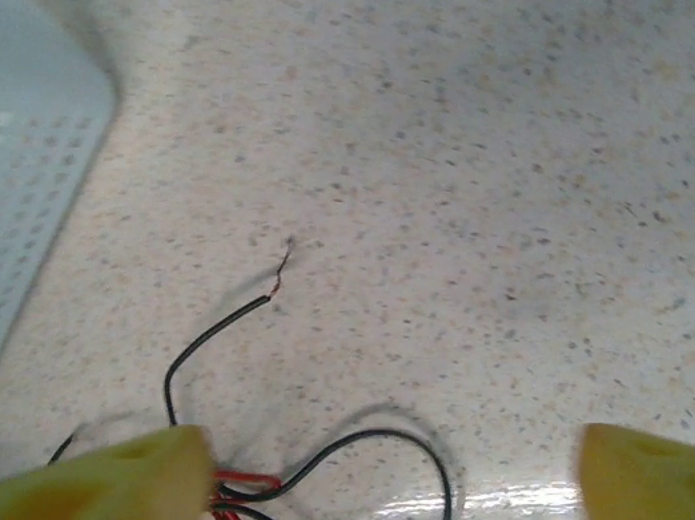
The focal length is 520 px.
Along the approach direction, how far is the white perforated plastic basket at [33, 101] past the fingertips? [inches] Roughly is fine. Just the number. 6
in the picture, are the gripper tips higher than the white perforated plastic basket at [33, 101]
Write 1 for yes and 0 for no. 0
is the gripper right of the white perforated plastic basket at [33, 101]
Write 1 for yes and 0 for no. 1
